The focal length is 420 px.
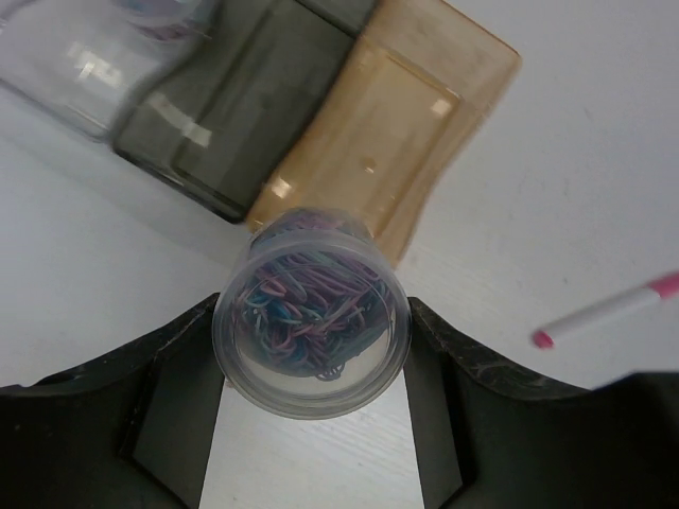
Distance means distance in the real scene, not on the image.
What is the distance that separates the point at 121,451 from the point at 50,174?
269 mm

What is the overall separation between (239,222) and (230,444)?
15.4 centimetres

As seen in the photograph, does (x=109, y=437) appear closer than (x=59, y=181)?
Yes

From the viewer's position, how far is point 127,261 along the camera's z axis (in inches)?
10.99

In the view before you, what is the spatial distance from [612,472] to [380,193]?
0.254 metres

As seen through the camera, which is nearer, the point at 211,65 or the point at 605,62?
the point at 211,65

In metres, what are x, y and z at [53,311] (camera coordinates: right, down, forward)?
(-0.187, 0.035, 0.277)

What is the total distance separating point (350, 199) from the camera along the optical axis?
0.285 metres

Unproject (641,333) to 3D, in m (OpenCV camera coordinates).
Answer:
(0.229, 0.055, 0.304)

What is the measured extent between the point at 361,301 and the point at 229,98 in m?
0.208

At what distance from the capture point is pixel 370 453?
29.2cm

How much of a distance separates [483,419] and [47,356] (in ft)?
0.997

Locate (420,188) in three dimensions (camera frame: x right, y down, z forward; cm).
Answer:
(6.2, -4.9, 29.0)

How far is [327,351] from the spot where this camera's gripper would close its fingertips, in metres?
0.023

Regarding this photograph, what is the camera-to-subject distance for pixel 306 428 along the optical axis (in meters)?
0.289

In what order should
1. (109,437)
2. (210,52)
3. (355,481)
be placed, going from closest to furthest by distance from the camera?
1. (109,437)
2. (210,52)
3. (355,481)

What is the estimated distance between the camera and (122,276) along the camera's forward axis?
27.9cm

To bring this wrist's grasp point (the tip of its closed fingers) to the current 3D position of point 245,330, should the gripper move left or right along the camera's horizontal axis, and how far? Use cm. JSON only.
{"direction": "left", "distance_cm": 2.1}

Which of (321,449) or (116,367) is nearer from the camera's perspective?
(116,367)

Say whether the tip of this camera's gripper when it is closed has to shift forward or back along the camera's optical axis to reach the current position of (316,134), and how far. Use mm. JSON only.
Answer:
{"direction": "forward", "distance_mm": 132}

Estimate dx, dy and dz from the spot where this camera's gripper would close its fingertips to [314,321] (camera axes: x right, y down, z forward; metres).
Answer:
(0.000, 0.003, -0.021)

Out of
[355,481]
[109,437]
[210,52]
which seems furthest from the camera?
[355,481]

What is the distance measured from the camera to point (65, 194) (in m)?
0.276

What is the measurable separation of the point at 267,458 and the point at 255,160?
0.674 feet

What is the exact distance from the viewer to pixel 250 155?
0.281m

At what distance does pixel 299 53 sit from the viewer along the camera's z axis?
281 mm

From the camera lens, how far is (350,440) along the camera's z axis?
291 mm
